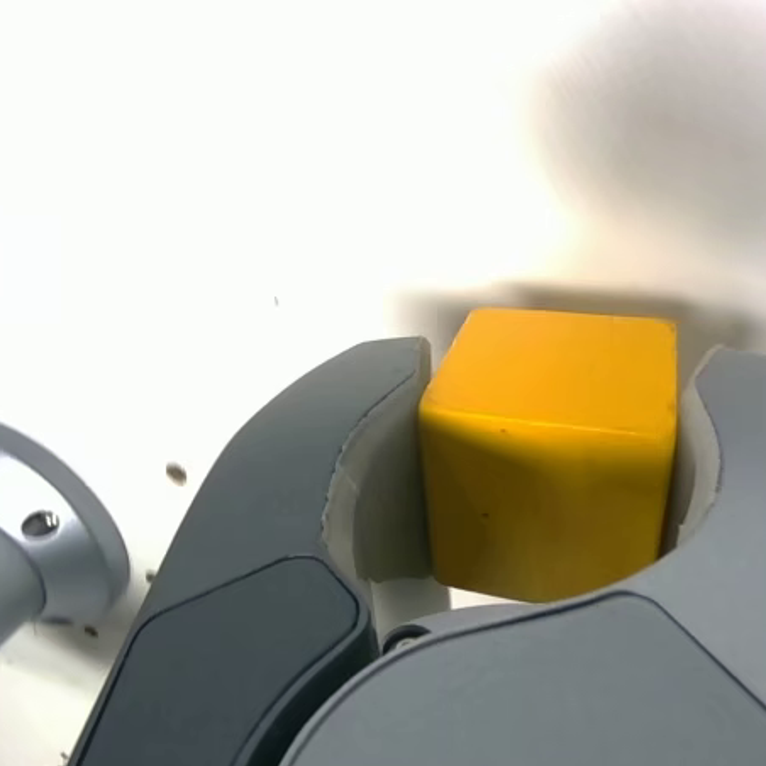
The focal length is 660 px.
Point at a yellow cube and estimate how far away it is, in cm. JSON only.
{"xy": [551, 448], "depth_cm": 9.9}
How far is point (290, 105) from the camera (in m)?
0.157
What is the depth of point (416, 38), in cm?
14.1
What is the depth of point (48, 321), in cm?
21.8
